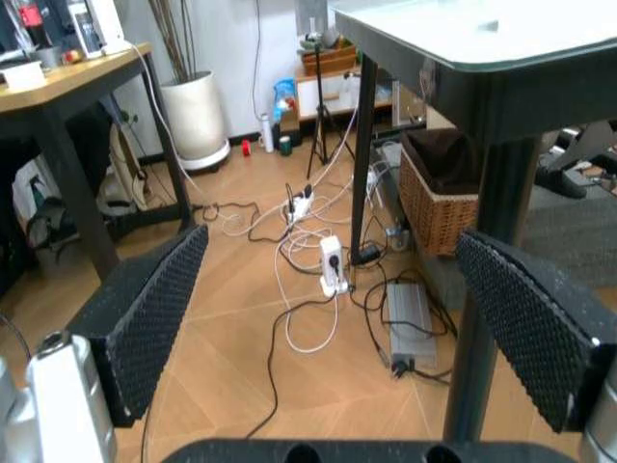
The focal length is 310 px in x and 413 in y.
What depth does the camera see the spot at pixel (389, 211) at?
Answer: 1548 millimetres, roughly.
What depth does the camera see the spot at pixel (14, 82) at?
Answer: 811 millimetres, roughly.
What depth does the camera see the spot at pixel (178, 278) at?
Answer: 117 millimetres, roughly.
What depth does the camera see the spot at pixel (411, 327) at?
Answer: 1009 millimetres, roughly.
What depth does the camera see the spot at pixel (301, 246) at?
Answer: 1487 millimetres, roughly.
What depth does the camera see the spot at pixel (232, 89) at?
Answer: 2445 millimetres, roughly.
